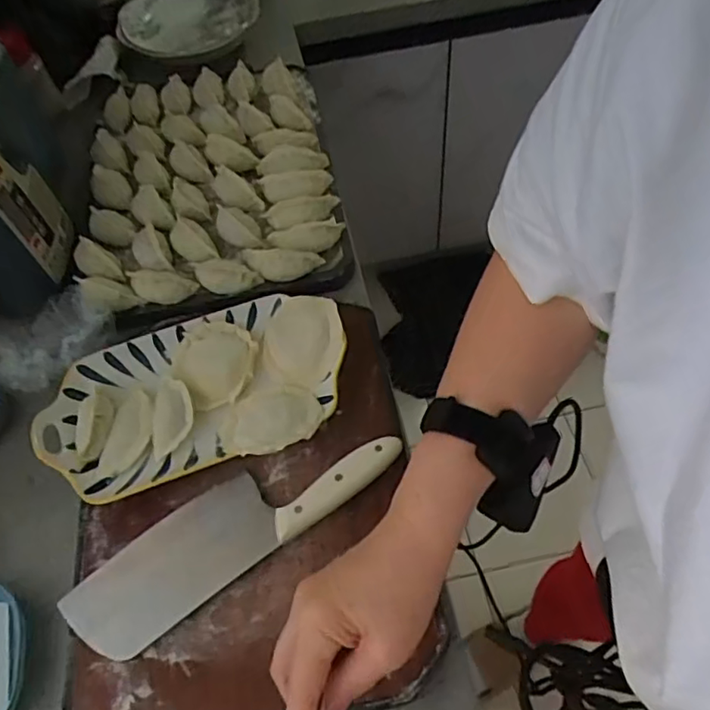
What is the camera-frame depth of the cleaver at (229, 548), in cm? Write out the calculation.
Edges: (98, 654), (396, 436)
Actual size across the line of sight ≈ 31.2 cm
Apparent size = √((396 - 98)² + (654 - 436)²) = 369 px
Focal length ≈ 600 px
Depth = focal length · actual size / apparent size = 600 · 31.2 / 369 = 50.7 cm
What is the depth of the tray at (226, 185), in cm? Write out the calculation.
Edges: (74, 250), (343, 250)
Actual size across the line of sight ≈ 32.1 cm
Apparent size = 343 - 74 = 269 px
Depth = focal length · actual size / apparent size = 600 · 32.1 / 269 = 71.6 cm
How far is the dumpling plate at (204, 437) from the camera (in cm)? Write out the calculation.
Edges: (34, 453), (345, 337)
Actual size across the line of sight ≈ 31.3 cm
Apparent size = √((345 - 34)² + (453 - 337)²) = 332 px
Depth = focal length · actual size / apparent size = 600 · 31.3 / 332 = 56.6 cm
